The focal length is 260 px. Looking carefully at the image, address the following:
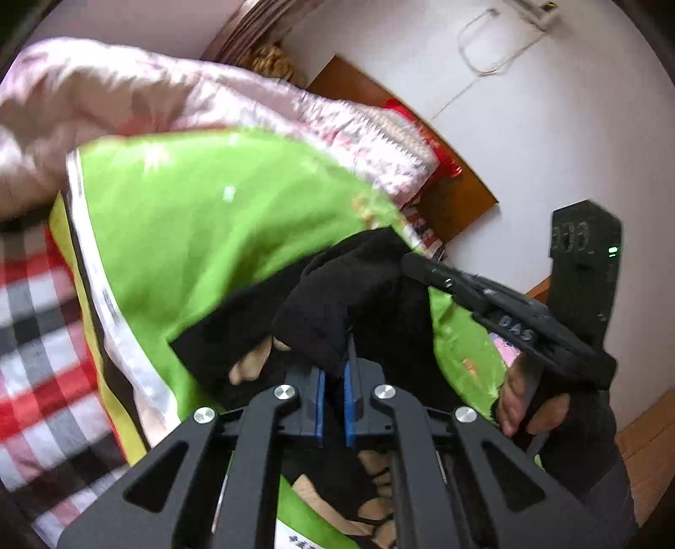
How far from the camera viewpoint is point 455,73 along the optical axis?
1.11 m

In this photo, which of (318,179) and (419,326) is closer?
(419,326)

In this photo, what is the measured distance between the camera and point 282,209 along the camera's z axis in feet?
0.73

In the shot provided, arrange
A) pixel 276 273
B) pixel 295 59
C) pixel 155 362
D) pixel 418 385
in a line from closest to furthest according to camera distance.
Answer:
pixel 155 362, pixel 276 273, pixel 418 385, pixel 295 59

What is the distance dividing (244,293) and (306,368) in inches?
3.02

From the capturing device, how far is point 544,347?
108 mm

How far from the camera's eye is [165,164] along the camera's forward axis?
192 millimetres

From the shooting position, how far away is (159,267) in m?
0.14

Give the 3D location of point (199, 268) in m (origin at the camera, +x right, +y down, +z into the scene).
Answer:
(-0.090, -0.007, 0.155)

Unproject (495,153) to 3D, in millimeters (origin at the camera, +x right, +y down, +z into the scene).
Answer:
(935, -738, 1204)

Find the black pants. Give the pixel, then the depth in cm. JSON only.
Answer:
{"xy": [338, 304], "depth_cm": 11.8}

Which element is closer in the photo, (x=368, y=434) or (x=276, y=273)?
(x=368, y=434)

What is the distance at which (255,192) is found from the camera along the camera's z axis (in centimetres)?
21.9

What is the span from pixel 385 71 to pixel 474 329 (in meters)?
1.66

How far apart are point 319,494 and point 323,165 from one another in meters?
0.37

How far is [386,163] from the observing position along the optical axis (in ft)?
3.33

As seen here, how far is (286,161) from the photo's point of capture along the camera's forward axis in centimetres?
28.3

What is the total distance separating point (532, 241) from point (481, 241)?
34.9 centimetres
